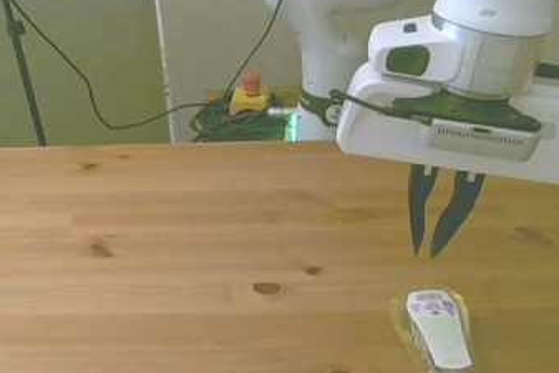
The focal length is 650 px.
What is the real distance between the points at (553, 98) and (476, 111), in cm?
5.6
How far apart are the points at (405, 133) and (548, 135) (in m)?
0.11
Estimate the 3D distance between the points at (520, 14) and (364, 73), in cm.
12.0
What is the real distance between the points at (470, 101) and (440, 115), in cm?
3.1
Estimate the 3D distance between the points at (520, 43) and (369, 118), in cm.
12.6
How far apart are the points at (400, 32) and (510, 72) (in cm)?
8.9
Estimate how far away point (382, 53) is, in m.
0.49
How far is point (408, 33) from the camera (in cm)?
50.7
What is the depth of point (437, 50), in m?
0.48
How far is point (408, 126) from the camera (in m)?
0.54
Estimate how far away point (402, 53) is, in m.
0.49
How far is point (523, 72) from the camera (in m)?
0.48
